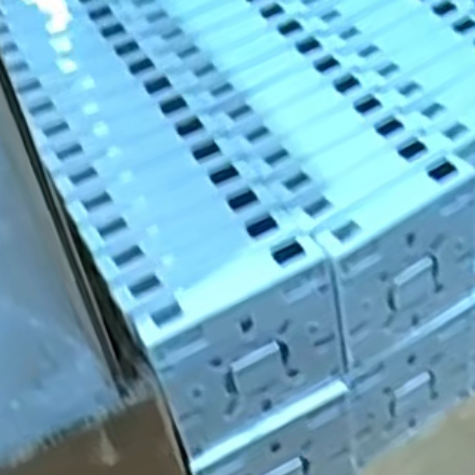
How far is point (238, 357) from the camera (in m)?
0.400
